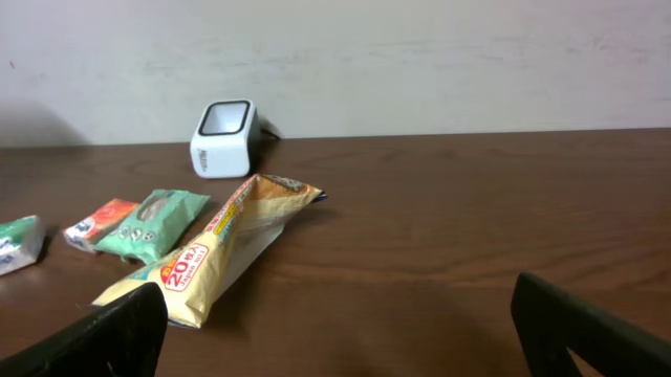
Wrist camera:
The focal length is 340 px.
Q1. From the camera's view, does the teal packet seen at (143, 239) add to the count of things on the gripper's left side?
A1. yes

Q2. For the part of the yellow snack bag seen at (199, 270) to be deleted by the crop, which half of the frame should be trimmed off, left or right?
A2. left

